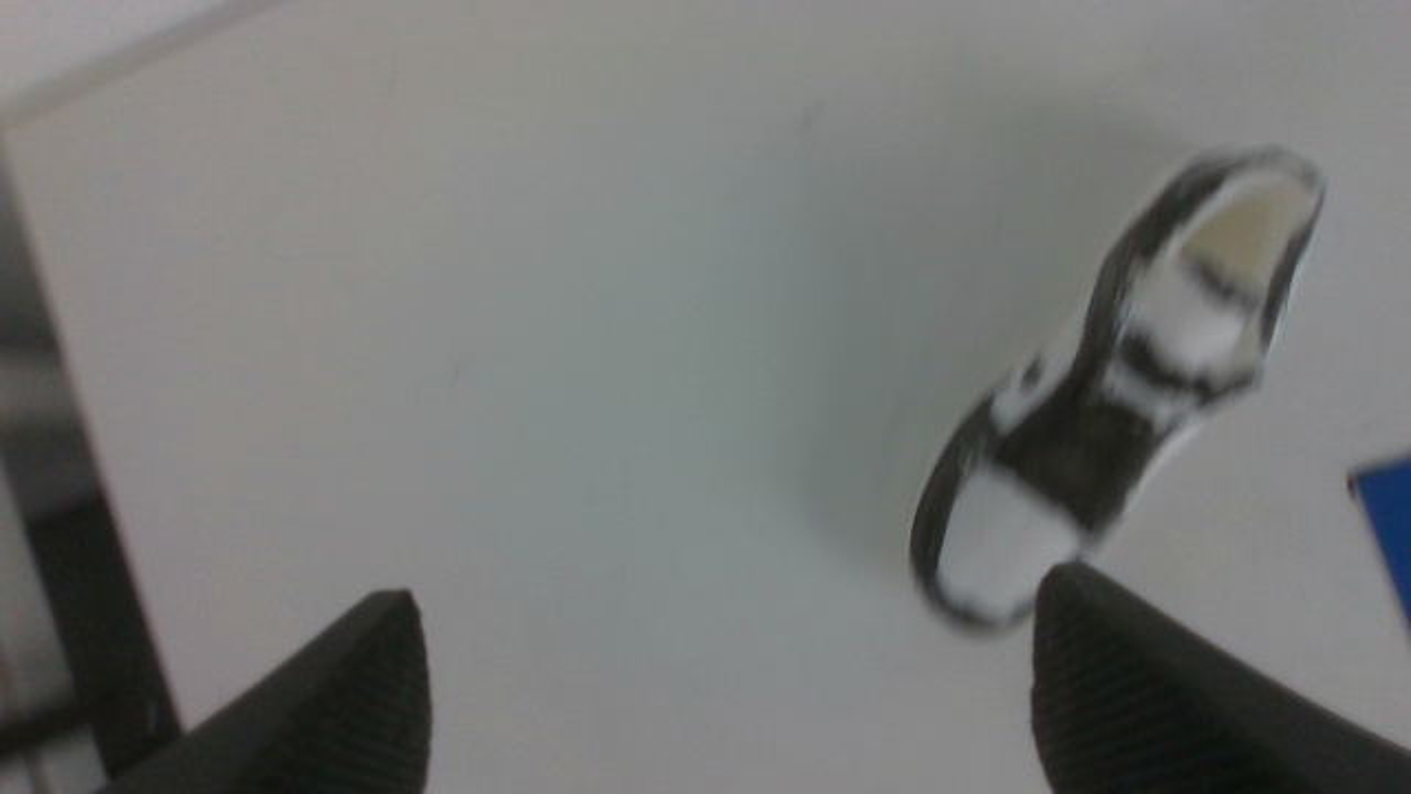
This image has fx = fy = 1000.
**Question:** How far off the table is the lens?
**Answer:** about 35 centimeters

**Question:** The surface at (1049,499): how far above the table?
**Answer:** about 5 centimeters

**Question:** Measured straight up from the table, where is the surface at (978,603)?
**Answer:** about 3 centimeters

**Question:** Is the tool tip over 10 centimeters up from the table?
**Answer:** yes

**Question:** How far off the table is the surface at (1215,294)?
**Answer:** about 6 centimeters

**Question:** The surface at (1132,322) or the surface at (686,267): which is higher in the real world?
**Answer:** the surface at (1132,322)

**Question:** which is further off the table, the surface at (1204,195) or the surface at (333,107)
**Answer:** the surface at (1204,195)

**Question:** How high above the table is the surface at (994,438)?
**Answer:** about 5 centimeters

